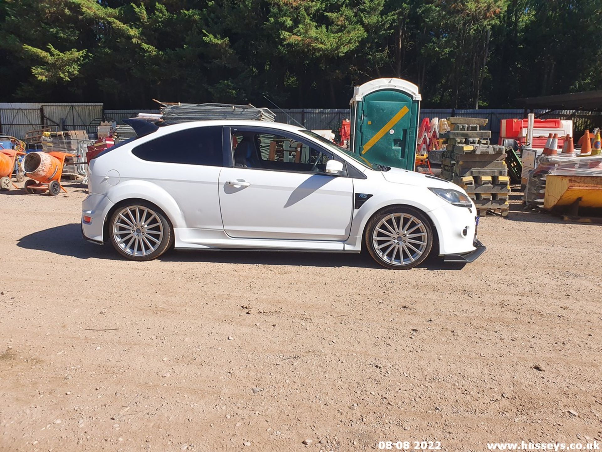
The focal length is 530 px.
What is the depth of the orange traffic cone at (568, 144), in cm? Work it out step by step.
Edges: (568, 134), (564, 153)
Actual size ≈ 40.5 cm
Size in pixels = √((568 - 564)² + (153 - 134)²) = 19 px
Depth = focal length · actual size / size in pixels = 530 · 40.5 / 19 = 1129.7 cm
